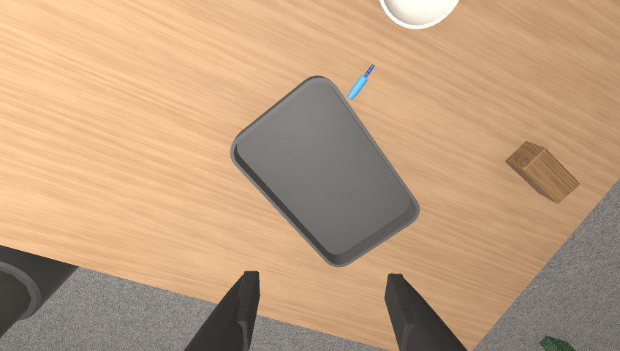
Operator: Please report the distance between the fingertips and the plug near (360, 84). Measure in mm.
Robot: 203 millimeters
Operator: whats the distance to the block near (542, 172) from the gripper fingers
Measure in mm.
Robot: 294 millimeters
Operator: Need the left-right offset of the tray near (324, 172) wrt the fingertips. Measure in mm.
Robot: right 9 millimeters
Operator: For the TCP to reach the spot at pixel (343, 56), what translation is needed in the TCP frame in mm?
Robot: right 25 millimeters, up 111 millimeters and forward 186 millimeters
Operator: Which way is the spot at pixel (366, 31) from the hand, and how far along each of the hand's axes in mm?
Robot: right 46 millimeters, up 133 millimeters and forward 188 millimeters
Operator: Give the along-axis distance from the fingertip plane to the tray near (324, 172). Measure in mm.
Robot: 181 millimeters
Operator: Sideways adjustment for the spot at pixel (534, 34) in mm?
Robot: right 213 millimeters
